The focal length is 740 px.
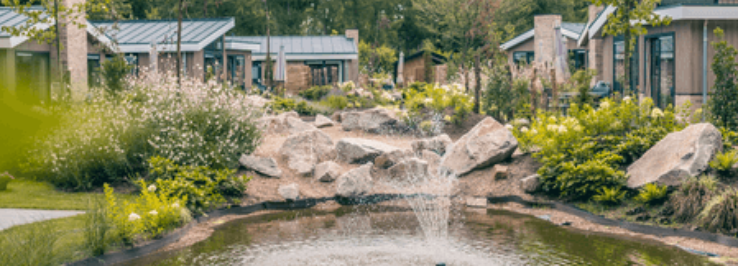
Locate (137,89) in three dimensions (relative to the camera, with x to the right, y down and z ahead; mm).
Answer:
(-4081, -779, 13600)

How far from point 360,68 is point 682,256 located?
32541 millimetres

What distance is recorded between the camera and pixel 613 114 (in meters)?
11.9

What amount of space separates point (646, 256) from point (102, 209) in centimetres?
597

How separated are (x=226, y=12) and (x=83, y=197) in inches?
1509

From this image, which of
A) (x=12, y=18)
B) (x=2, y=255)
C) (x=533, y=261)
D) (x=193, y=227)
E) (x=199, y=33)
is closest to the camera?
(x=2, y=255)

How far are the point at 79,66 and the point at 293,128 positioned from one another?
27.9 feet

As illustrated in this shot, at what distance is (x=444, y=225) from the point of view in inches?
394

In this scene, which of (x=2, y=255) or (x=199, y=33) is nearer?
(x=2, y=255)

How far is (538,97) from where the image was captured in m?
17.1

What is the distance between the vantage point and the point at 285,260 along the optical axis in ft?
27.1

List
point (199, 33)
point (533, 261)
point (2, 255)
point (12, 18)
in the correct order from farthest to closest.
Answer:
point (199, 33) > point (12, 18) > point (533, 261) > point (2, 255)

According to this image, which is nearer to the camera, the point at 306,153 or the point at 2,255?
the point at 2,255

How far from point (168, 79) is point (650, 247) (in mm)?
8256

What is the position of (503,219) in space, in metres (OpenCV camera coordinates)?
(1.92, 1.23, 10.49)

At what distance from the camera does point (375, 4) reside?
2003 inches

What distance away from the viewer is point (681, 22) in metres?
16.4

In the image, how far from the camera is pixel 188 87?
1267cm

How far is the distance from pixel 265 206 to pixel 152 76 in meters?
3.73

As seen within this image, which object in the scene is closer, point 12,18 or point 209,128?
point 209,128

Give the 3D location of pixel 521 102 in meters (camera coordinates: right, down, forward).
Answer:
(3.66, -0.73, 17.56)

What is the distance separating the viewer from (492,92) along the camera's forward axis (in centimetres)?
1778

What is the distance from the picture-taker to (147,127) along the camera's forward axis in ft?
38.3
